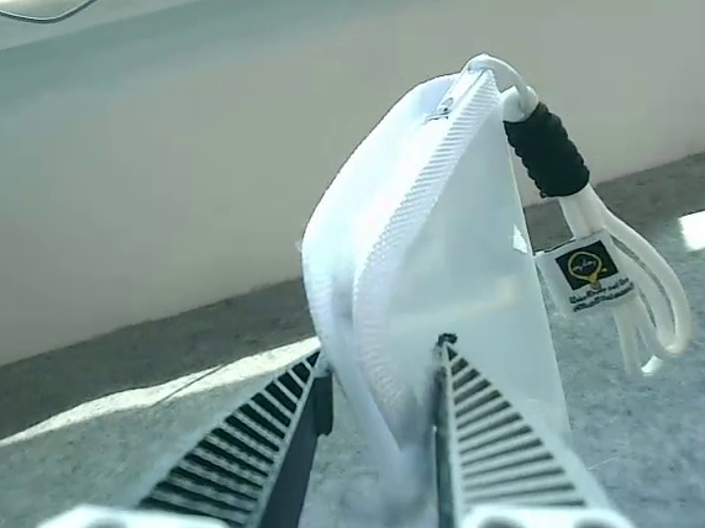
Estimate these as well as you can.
What's the depth of the spot at (200,132) in this frame? I need it in mm. No need to be exact. Return JSON.
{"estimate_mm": 438}
how far the spot at (615,66) from the spot at (200,344)
I need it in mm. No need to be exact. Return JSON.
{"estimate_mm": 429}
Give the 3D distance separating the spot at (508,476) and the spot at (116,401). I need it in mm. No need to be exact. Return JSON.
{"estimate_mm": 394}
how far away is the spot at (116,401) from the camera in this shot
I need it in mm. No need to be exact. Return JSON.
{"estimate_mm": 417}
How far off is the spot at (593,370) from whoever took this picture? I need it in mm. No need to be exact. Return JSON.
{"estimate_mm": 345}
Could you work out the distance between the spot at (593,370) and the spot at (200,132)? I need it in mm. No need to be exact. Return JSON.
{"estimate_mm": 329}
